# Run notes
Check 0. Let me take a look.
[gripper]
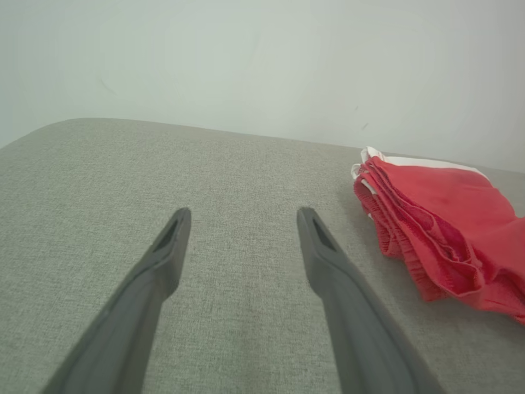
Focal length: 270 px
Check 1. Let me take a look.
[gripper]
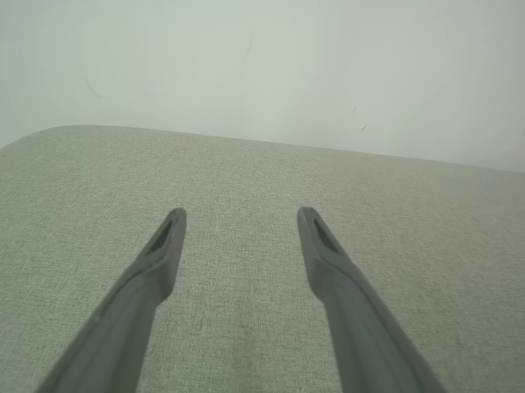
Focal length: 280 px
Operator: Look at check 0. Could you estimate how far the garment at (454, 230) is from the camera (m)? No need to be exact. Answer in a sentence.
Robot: In camera coordinates, the garment at (454, 230) has a depth of 0.19 m.
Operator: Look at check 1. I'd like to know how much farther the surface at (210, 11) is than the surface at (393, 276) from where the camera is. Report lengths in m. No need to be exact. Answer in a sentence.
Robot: The difference in camera distance, the surface at (210, 11) minus the surface at (393, 276), is 0.28 m.
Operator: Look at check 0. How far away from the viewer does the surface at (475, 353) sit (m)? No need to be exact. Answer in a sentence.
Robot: The distance between the lens and the surface at (475, 353) is 0.18 m.
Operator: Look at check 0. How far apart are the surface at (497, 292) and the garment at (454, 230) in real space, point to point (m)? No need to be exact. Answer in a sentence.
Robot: Going straight from the surface at (497, 292) to the garment at (454, 230) covers 0.05 m.
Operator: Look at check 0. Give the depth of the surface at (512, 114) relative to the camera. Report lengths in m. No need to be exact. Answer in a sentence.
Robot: Looking through the camera, the surface at (512, 114) is about 0.63 m away.
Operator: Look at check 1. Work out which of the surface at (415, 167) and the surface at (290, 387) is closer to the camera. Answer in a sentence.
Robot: The surface at (415, 167) and the surface at (290, 387) differ in depth, and the closer of them is the surface at (290, 387).
